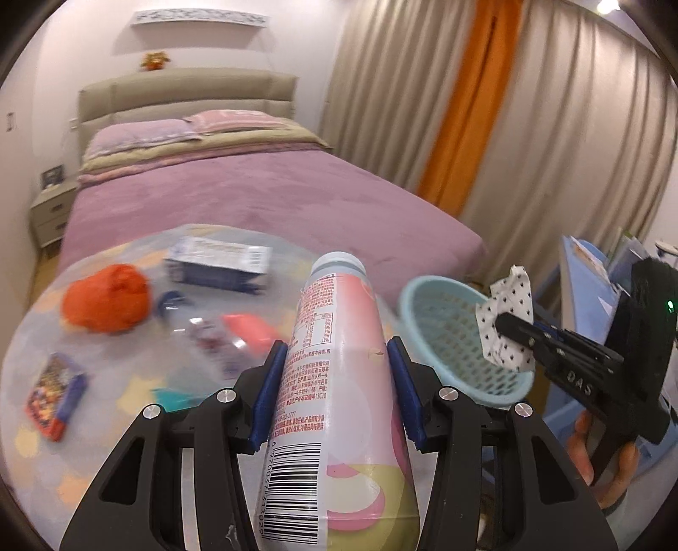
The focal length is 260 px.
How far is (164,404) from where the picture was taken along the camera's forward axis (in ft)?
0.547

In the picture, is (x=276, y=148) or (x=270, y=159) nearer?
(x=270, y=159)

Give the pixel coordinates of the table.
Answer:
[105,445]

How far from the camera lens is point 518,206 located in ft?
4.741

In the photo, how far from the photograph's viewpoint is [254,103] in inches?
69.80

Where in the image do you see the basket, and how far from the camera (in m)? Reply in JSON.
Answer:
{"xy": [445, 338], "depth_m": 0.529}

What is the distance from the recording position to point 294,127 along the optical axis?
1737 millimetres

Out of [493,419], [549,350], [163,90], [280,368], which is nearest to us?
[493,419]

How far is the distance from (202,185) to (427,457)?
3.931 feet

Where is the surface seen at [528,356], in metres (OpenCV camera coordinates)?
(0.147, 0.059, 0.159)

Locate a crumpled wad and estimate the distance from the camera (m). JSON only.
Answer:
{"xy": [518, 298], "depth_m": 0.174}

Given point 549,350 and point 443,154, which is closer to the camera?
point 549,350

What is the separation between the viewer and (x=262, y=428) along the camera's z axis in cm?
7.3

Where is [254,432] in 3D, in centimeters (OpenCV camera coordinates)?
(-2.6, 4.6, 6.7)

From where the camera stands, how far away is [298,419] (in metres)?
0.076

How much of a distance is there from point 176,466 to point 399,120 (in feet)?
7.565

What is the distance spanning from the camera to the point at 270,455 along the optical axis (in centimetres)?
7.0

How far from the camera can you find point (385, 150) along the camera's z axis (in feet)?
6.653

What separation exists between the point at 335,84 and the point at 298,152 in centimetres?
124.3

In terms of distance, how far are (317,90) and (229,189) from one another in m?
2.032
